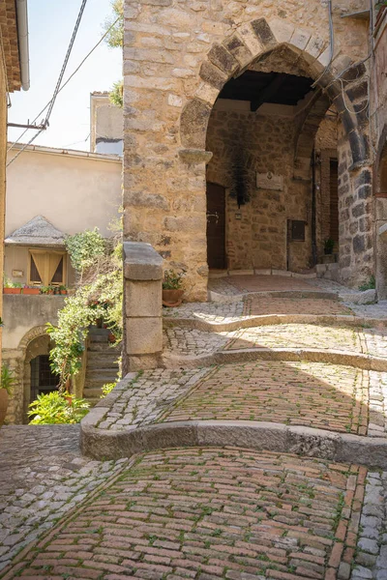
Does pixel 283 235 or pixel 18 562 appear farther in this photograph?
pixel 283 235

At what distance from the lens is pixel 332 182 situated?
1436cm

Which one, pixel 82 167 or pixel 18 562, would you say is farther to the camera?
pixel 82 167

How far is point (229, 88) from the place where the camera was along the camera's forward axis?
12477 mm

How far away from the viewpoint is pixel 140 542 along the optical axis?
7.89ft

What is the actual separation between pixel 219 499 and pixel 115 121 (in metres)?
19.8

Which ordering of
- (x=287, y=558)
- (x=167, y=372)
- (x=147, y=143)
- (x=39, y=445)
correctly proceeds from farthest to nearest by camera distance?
(x=147, y=143), (x=167, y=372), (x=39, y=445), (x=287, y=558)

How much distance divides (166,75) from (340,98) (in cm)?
292

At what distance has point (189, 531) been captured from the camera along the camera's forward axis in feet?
8.09

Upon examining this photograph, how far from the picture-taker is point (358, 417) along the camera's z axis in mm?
3617

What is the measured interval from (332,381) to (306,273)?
26.9ft

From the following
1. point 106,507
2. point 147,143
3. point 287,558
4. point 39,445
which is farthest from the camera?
point 147,143

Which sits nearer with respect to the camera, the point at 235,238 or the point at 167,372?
the point at 167,372

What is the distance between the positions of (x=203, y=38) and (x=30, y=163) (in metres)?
8.54

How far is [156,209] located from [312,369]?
429 cm

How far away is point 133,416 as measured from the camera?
423 cm

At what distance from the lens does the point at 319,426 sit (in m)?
3.39

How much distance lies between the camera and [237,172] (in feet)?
42.1

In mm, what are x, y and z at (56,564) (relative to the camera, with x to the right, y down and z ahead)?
(-556, 1115, 2287)

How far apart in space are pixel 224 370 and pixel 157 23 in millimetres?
5972

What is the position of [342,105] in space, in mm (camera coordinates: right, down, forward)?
(2445, -3035, 9266)

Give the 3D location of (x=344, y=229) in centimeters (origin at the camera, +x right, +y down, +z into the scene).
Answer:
(260, -104, 965)

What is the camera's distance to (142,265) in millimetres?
5469
